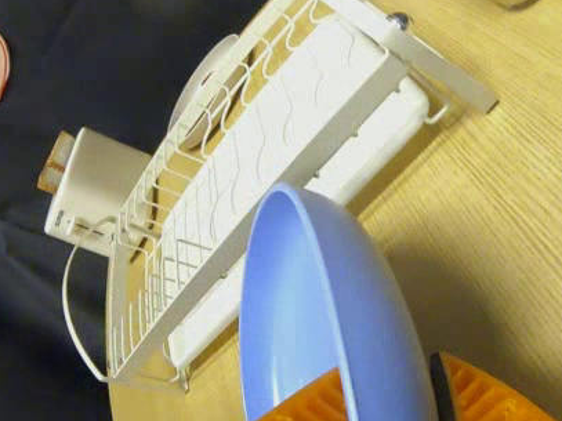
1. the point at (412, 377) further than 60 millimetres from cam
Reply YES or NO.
YES
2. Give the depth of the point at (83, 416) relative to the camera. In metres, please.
Looks like 0.872 metres.
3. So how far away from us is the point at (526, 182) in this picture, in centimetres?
20.0 centimetres from the camera.
